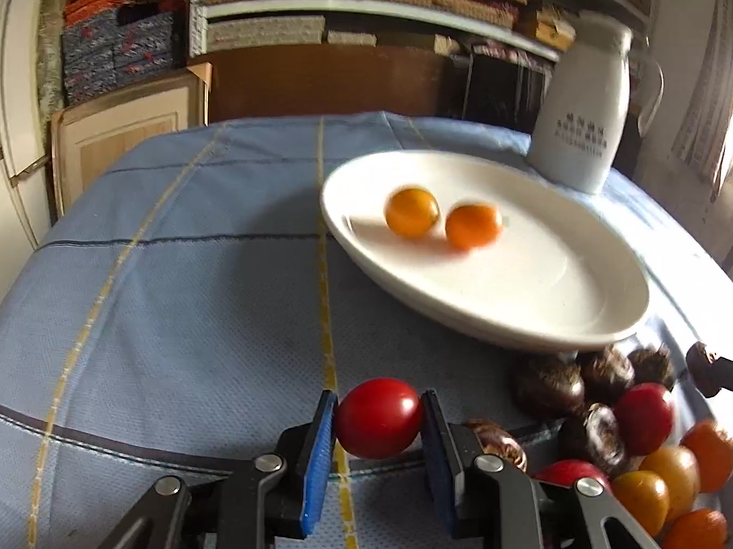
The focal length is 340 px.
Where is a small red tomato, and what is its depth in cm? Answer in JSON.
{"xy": [377, 420], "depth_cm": 10.5}
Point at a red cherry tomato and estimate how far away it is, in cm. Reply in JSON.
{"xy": [565, 472], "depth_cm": 10.1}
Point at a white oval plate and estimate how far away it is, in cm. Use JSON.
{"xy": [559, 283], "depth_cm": 22.1}
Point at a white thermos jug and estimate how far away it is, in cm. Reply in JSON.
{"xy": [580, 121], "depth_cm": 34.8}
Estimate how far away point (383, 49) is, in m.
0.842
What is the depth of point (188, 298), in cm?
18.0
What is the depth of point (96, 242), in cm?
20.7
